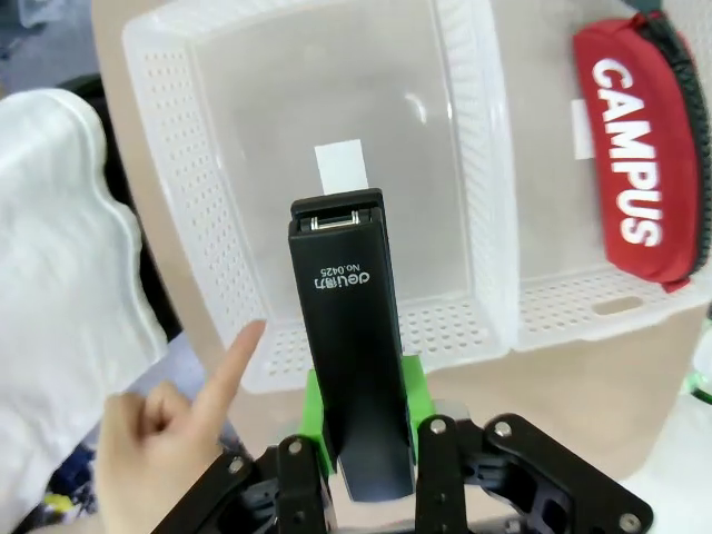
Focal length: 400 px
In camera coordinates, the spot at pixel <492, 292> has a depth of 29.8 centimetres.
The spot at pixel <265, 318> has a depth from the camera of 35.9 centimetres.
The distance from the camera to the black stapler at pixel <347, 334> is 11.6 centimetres.
